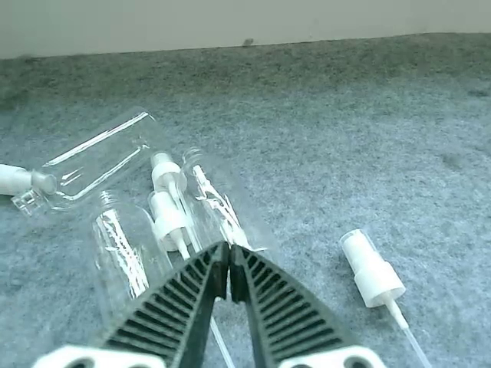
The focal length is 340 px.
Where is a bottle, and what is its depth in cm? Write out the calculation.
Pixel: (113, 151)
Opposite edges: (21, 210), (156, 123)
Apparent span = sqrt((156 - 21)^2 + (210 - 123)^2) = 161 px
Physical span: about 12.7 cm
Distance from the camera = focal length * physical span / apparent span = 340 * 12.7 / 161 = 26.8 cm
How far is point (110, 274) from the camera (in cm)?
21.4
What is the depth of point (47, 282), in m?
0.21
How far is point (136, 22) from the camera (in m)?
0.39
